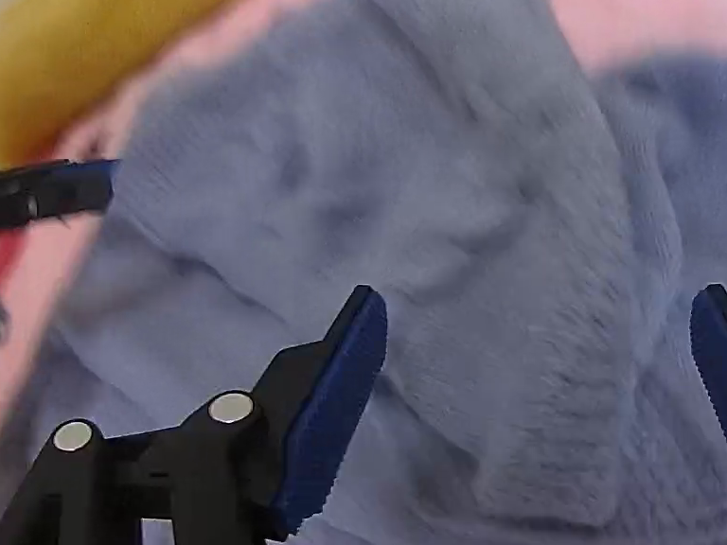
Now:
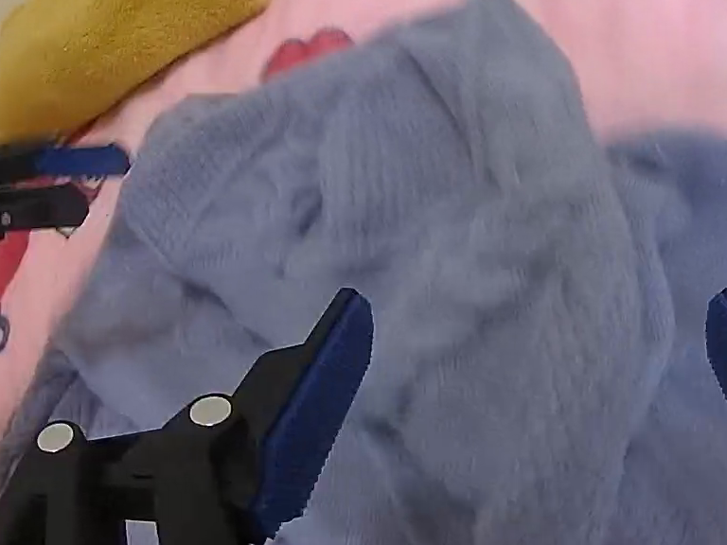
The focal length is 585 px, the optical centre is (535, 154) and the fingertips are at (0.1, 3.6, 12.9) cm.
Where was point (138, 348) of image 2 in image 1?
[130, 320]
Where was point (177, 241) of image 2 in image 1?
[169, 214]
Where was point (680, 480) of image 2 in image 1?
[696, 415]
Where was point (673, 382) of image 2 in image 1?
[682, 310]
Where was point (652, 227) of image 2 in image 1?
[653, 153]
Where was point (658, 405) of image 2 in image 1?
[668, 334]
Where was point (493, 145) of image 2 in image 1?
[461, 72]
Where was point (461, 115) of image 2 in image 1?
[425, 47]
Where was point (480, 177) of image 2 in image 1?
[458, 111]
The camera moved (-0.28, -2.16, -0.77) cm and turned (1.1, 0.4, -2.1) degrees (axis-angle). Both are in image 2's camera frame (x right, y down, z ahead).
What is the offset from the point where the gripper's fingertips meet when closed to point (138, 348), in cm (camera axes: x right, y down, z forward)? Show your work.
In image 1: (130, 320)
Lens distortion: too large to triangulate
Estimated depth ~ 25.5 cm
Right of the camera ~ -21.9 cm
Down from the camera ~ 10.8 cm
From the fingertips = (right, down, depth) - fingertips = (-21.9, 10.8, 25.5) - (0.1, 3.6, 12.9) = (-22.0, 7.2, 12.6) cm
Between the fingers? no
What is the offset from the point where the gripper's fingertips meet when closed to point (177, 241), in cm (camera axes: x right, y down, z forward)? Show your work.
In image 1: (169, 214)
Lens distortion: too large to triangulate
Estimated depth ~ 26.6 cm
Right of the camera ~ -19.0 cm
Down from the camera ~ 4.7 cm
From the fingertips = (right, down, depth) - fingertips = (-19.0, 4.7, 26.6) - (0.1, 3.6, 12.9) = (-19.1, 1.1, 13.7) cm
Between the fingers? no
